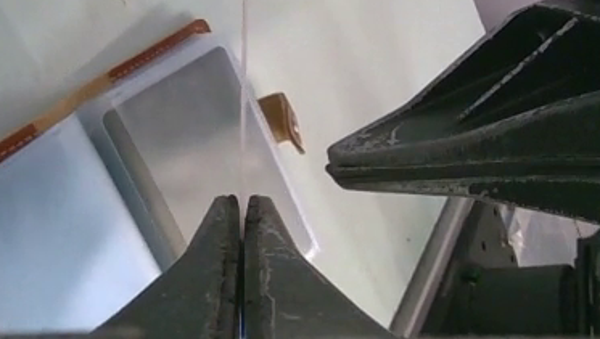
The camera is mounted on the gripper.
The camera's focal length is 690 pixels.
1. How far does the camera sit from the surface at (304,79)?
13.2 in, roughly.
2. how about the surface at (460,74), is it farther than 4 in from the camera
yes
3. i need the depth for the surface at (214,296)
Looks like 3.6 in.
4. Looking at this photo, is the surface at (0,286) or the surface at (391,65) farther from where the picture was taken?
The surface at (391,65) is the farther one.
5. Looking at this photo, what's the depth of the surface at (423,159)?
It's roughly 7.7 in from the lens.
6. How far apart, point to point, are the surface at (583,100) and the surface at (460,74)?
Straight line: 2.1 in.
